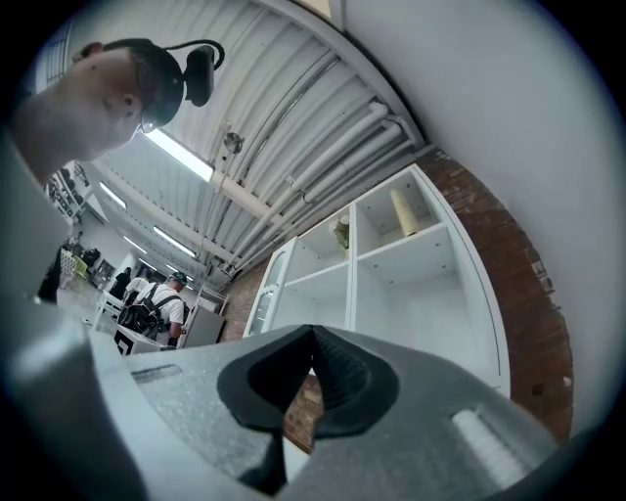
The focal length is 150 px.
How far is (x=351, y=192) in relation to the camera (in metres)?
1.37

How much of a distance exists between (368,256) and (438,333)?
0.34 meters

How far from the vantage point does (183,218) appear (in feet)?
8.90

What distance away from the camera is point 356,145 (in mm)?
1170

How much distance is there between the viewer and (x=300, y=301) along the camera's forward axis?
2.459 ft

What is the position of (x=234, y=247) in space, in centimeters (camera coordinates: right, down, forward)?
(-190.3, -3.6, 328.5)

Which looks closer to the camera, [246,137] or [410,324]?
[410,324]

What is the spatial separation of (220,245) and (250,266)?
110.2 cm

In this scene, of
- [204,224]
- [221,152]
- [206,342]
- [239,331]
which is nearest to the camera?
[221,152]

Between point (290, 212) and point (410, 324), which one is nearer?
point (410, 324)

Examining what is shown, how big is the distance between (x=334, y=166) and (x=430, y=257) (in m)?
1.20

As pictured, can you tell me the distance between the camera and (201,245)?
306.6 cm

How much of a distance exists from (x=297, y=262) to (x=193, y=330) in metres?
2.52

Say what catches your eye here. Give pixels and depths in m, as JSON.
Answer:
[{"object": "plant", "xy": [340, 232], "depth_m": 0.650}]

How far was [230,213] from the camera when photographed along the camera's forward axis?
2424mm

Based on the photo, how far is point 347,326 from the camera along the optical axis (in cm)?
34.5

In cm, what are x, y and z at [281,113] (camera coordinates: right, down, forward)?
(-32.5, -134.2, 115.2)

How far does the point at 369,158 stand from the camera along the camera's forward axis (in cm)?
104.8
